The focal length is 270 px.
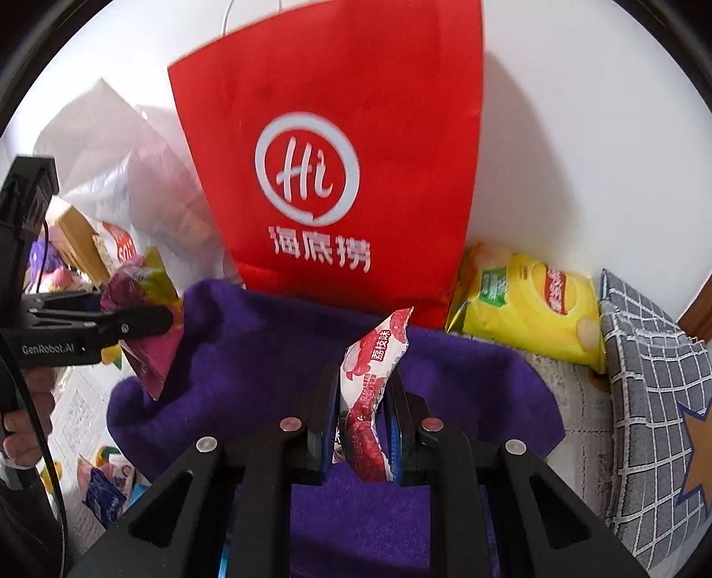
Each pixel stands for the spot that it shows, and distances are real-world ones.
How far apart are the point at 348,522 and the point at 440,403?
0.383ft

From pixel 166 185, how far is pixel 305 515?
333mm

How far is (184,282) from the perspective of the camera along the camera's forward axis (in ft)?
0.934

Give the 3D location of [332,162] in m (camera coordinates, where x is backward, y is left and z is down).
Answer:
(-0.157, 0.018, -0.088)

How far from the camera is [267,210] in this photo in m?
0.204

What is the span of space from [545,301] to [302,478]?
250 mm

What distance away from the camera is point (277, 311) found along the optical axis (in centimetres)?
25.8

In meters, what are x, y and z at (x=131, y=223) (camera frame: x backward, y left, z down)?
(-0.205, 0.243, -0.084)

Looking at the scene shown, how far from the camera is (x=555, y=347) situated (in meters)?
0.206

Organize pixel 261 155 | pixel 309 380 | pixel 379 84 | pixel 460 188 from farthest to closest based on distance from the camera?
pixel 309 380 > pixel 261 155 > pixel 460 188 > pixel 379 84

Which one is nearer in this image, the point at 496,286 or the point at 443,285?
the point at 443,285

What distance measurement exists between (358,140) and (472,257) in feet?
0.583

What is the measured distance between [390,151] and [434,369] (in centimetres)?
16.9

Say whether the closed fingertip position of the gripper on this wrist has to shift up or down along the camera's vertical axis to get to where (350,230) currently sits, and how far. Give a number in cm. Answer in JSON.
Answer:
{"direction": "up", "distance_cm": 8.7}

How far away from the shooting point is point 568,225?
22.9 cm

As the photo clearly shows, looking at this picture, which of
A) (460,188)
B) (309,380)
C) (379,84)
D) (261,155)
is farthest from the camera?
(309,380)

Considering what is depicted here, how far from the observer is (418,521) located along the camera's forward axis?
0.141 meters

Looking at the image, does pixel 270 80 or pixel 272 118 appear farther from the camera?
pixel 272 118

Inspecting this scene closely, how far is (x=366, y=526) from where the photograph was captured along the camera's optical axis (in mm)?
143

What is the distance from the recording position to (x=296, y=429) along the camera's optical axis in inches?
2.95

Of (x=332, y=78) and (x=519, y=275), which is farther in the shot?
(x=519, y=275)

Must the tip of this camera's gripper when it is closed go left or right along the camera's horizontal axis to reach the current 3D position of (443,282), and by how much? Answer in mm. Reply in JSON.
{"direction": "right", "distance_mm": 59}

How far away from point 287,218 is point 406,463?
0.190 metres

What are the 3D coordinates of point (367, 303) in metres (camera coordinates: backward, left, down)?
(-0.238, -0.005, 0.001)

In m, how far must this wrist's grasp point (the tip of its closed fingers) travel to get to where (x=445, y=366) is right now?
0.112

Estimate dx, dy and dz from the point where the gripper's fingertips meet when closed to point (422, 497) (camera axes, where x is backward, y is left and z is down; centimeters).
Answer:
(-2.5, -4.1, 10.1)

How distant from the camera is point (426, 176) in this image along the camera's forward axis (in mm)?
143
